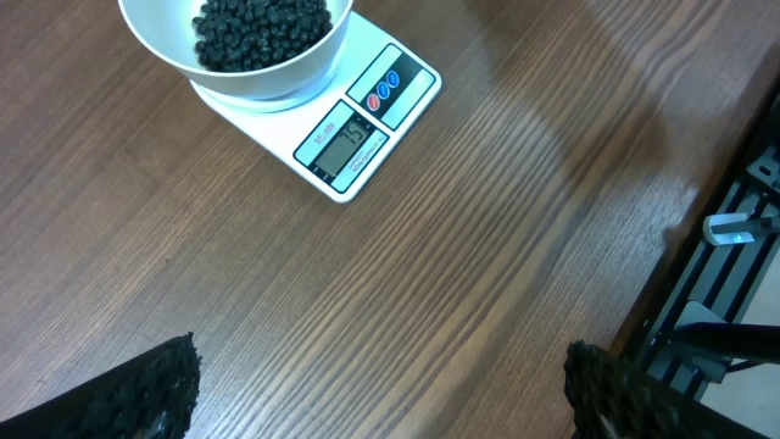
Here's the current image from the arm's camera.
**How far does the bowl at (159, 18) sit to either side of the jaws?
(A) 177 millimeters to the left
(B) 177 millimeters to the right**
A

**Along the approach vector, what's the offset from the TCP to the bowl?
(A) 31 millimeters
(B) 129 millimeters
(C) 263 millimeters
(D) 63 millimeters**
C

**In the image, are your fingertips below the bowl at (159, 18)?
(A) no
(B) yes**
B

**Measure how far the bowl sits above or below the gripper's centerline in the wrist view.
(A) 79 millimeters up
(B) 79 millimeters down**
A

